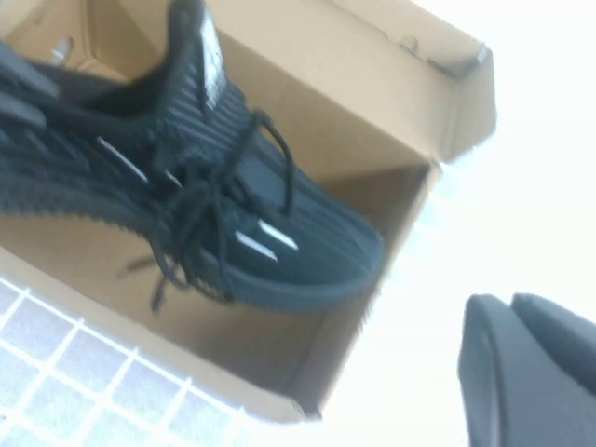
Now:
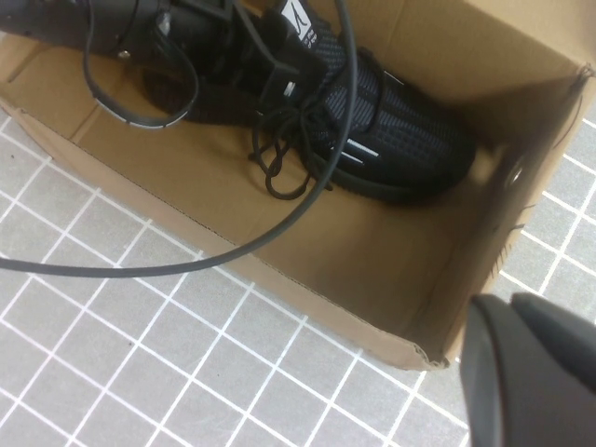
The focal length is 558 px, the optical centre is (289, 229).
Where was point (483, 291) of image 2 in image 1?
[350, 351]
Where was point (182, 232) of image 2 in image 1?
[65, 301]
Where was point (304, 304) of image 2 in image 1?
[188, 368]
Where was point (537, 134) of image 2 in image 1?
[393, 209]
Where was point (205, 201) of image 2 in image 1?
[88, 267]
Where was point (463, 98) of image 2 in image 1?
[331, 175]
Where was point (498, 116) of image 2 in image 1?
[361, 192]
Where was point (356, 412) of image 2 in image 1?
out of view
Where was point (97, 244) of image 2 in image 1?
out of view
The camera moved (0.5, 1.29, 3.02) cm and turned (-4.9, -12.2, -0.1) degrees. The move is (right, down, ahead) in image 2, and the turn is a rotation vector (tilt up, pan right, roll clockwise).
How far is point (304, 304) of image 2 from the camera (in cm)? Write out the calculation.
In image 1: (188, 368)
Lens distortion: small
Without the rotation = (188, 368) rotated by (4.9, 12.2, 0.1) degrees = (308, 316)
Parallax in y = 316 - 304 = 12 px
Pixels from centre = 316 - 229 = 87 px
Depth = (focal length · move down - pixels from centre · move ahead) / parallax = (558 · 1.29 - 87 · 3.02) / 12 = (719.82 - 262.74) / 12 = 457.08 / 12 = 38.1 cm
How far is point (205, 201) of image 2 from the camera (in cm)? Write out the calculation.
In image 1: (88, 267)
Lens distortion: small
Without the rotation = (88, 267) rotated by (4.9, 12.2, 0.1) degrees = (215, 218)
Parallax in y = 218 - 201 = 17 px
Pixels from centre = 218 - 229 = -11 px
Depth = (focal length · move down - pixels from centre · move ahead) / parallax = (558 · 1.29 - (-11) · 3.02) / 17 = (719.82 - (-33.22)) / 17 = 753.04 / 17 = 44.3 cm
